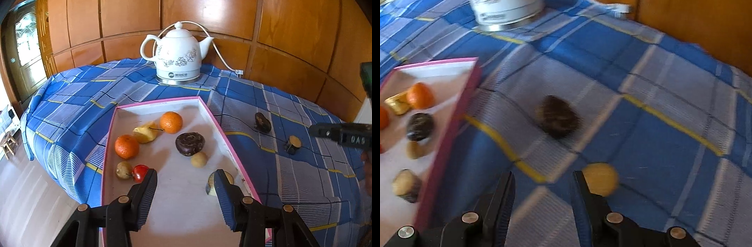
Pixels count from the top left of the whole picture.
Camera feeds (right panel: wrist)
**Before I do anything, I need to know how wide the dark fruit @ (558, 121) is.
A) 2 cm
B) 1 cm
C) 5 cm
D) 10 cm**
C)

